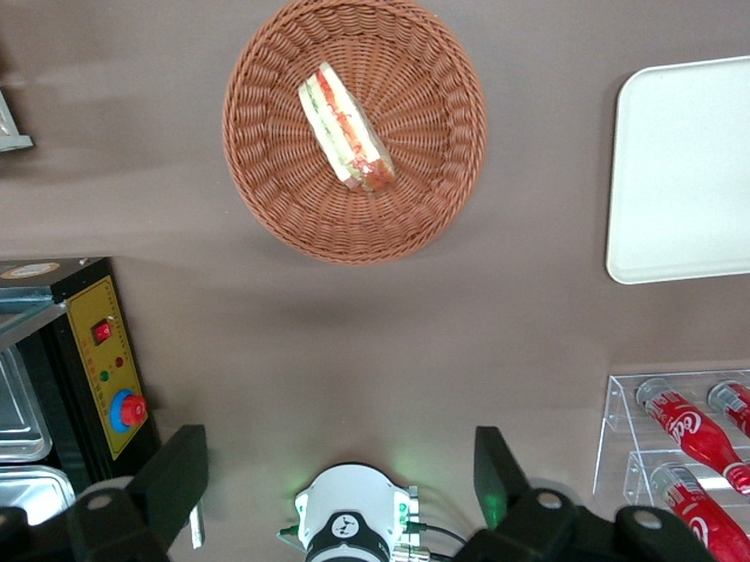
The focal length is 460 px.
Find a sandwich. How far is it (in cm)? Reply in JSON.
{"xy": [358, 157], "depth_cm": 44.2}
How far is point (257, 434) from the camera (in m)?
0.720
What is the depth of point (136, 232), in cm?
60.4
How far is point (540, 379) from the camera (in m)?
0.675
